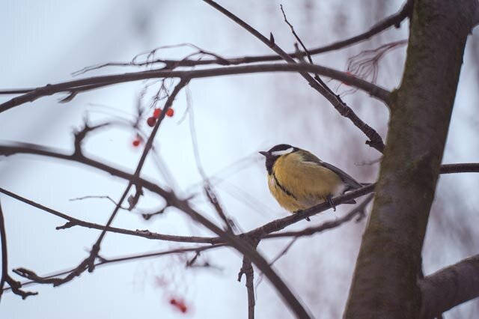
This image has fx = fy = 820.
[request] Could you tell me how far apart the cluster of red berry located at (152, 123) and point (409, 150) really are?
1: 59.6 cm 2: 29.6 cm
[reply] 2
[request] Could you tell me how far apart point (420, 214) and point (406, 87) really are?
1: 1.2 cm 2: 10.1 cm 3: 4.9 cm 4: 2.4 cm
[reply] 2
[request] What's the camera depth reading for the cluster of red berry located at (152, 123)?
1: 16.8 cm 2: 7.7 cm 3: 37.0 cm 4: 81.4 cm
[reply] 4
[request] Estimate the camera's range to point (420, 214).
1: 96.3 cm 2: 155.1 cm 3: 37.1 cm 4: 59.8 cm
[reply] 4
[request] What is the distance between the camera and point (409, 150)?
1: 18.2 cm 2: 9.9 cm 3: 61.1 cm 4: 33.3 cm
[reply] 3
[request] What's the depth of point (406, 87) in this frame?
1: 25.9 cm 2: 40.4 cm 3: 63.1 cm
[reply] 3
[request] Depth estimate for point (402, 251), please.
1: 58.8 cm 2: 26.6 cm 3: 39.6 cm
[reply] 1
